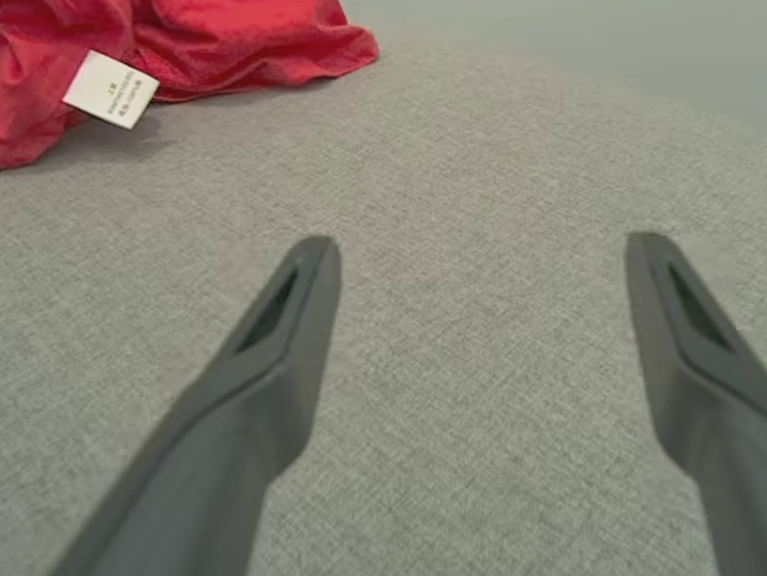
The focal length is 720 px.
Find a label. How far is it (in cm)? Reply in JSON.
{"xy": [113, 88], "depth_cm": 32.2}
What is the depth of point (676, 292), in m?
0.095
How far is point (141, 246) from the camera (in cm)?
27.4
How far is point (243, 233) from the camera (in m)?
0.277
